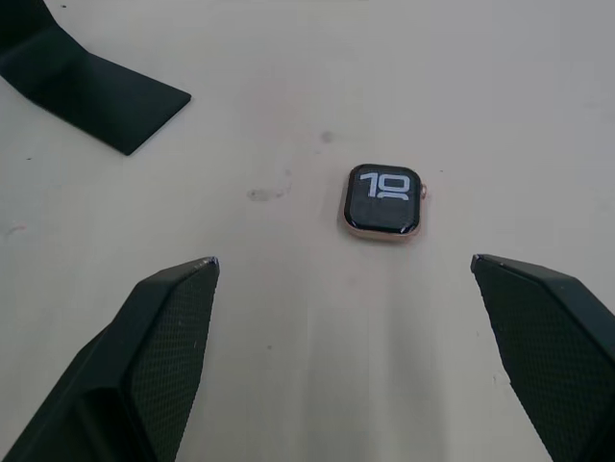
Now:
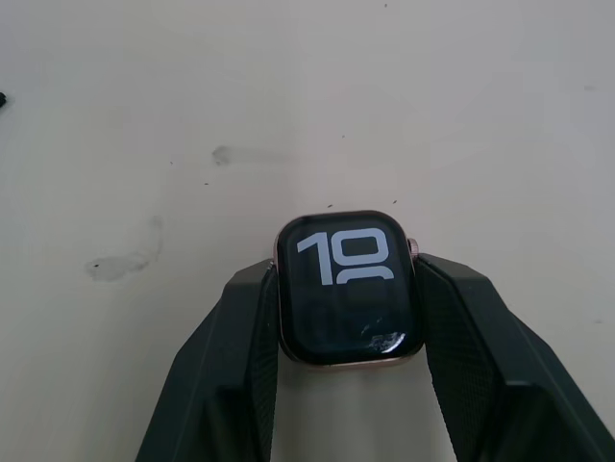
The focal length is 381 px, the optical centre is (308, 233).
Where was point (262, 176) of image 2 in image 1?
[347, 149]
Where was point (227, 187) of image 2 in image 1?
[324, 154]
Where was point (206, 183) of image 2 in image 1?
[311, 151]
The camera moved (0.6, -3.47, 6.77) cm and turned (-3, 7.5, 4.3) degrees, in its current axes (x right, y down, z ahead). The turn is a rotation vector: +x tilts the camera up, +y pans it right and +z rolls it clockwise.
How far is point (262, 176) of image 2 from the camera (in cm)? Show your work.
In image 1: (347, 149)
Lens distortion: small
With the camera's turn undone = (347, 149) rotated by (3, -7.5, -4.3) degrees = (290, 127)
Parallax in y = 127 - 176 = -49 px
Pixels from centre = 127 - 233 = -106 px
Depth = (focal length × move down - pixels from centre × move ahead) / parallax = (381 × (-3.47) - (-106) × 6.77) / (-49) = (-1322.07 - (-717.62)) / (-49) = -604.45 / (-49) = 12.3 cm
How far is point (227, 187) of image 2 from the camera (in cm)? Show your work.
In image 1: (324, 154)
Lens distortion: small
With the camera's turn undone = (324, 154) rotated by (3, -7.5, -4.3) degrees = (267, 133)
Parallax in y = 133 - 187 = -54 px
Pixels from centre = 133 - 233 = -100 px
Depth = (focal length × move down - pixels from centre × move ahead) / parallax = (381 × (-3.47) - (-100) × 6.77) / (-54) = (-1322.07 - (-677)) / (-54) = -645.07 / (-54) = 11.9 cm
